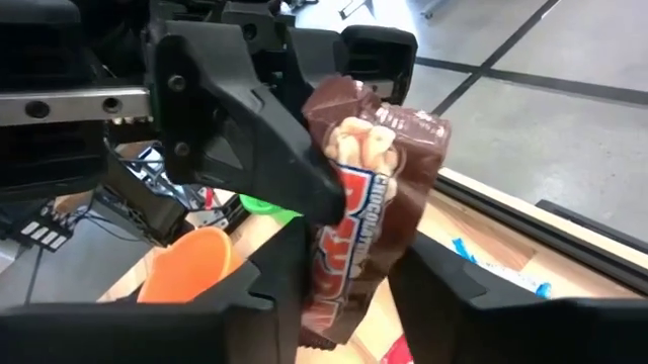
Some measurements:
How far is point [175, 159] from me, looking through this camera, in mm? 118 millimetres
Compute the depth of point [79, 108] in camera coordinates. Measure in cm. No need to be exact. 11 centimetres
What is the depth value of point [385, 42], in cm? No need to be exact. 16 centimetres
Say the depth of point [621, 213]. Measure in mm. 1093 millimetres
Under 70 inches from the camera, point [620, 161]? Yes
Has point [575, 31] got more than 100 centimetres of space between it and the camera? Yes
